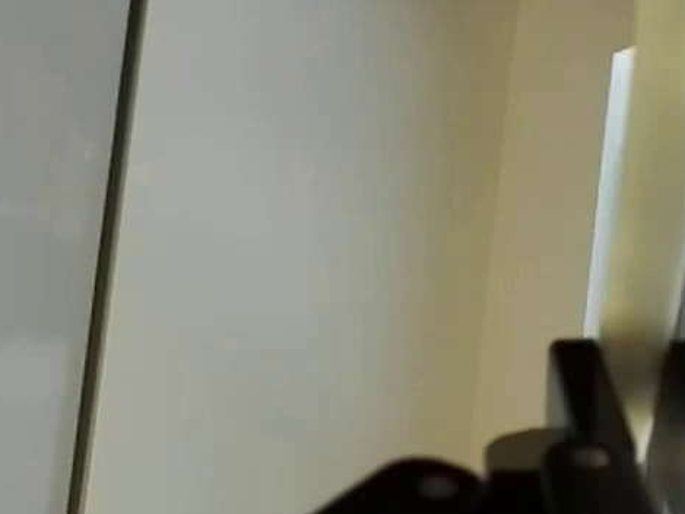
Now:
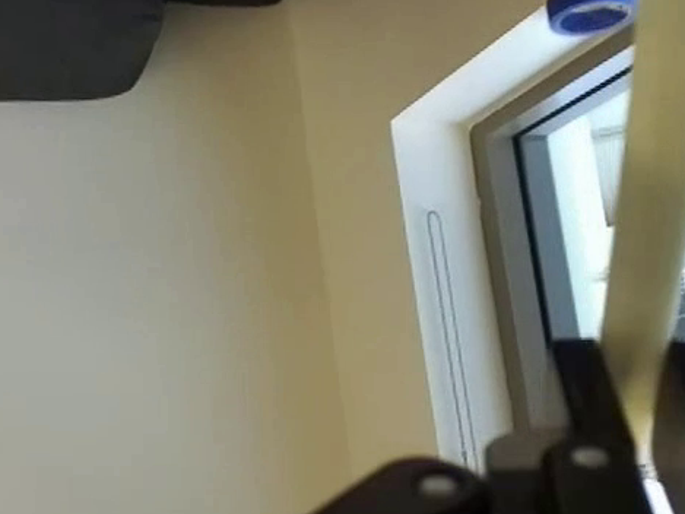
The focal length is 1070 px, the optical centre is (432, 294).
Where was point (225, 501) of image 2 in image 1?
[351, 386]
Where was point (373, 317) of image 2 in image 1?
[540, 246]
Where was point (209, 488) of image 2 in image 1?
[339, 369]
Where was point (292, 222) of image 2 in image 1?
[481, 129]
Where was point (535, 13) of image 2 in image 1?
out of view
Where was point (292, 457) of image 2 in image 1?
[424, 361]
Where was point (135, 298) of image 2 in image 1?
[313, 167]
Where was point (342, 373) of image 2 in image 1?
[492, 291]
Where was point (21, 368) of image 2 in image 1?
[192, 208]
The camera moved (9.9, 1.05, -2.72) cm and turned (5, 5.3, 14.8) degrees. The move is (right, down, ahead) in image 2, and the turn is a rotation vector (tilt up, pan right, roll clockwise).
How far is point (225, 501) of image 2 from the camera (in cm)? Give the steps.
Same point in image 1: (351, 386)
Lens distortion: small
Corrected for the turn = (351, 386) rotated by (-5, -5.3, -14.8) degrees = (289, 513)
Parallax in x = 289 - 225 = 64 px
Pixels from centre = 289 - 432 = -143 px
Depth = (focal length × move right - pixels from centre × move ahead) / parallax = (1070 × 9.9 - (-143) × (-2.72)) / 64 = (10593 - 388.96) / 64 = 10204.04 / 64 = 159.4 cm
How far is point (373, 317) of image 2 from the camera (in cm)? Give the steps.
Same point in image 1: (540, 246)
Lens distortion: small
Corrected for the turn = (540, 246) rotated by (-5, -5.3, -14.8) degrees = (438, 325)
Parallax in x = 438 - 373 = 65 px
Pixels from centre = 438 - 432 = 6 px
Depth = (focal length × move right - pixels from centre × move ahead) / parallax = (1070 × 9.9 - 6 × (-2.72)) / 65 = (10593 - (-16.32)) / 65 = 10609.32 / 65 = 163.2 cm
